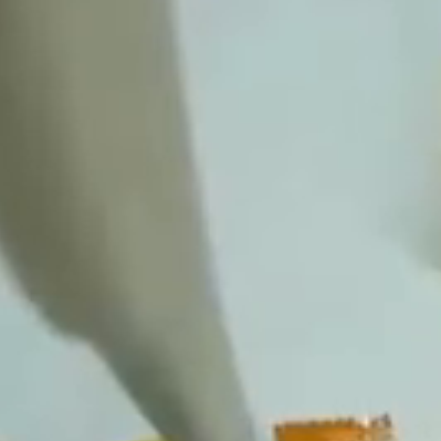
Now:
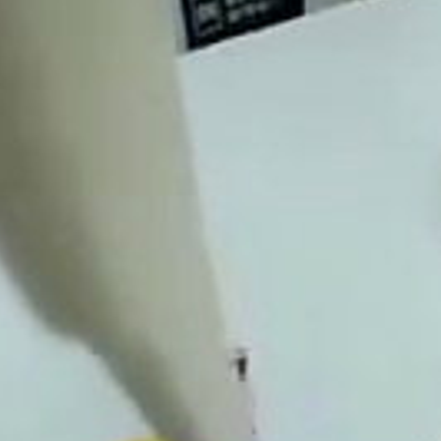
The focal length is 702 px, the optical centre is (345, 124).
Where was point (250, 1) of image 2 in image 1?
out of view
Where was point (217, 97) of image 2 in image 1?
out of view
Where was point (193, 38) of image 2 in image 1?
out of view
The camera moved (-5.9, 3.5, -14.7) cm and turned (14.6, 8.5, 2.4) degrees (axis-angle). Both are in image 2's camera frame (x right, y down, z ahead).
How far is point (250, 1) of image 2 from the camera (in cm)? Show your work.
Match in image 1: out of view, so can't triangulate
Estimated depth ≈ 241.6 cm
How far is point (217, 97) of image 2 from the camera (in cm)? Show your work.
Match in image 1: out of view, so can't triangulate
Estimated depth ≈ 61.0 cm
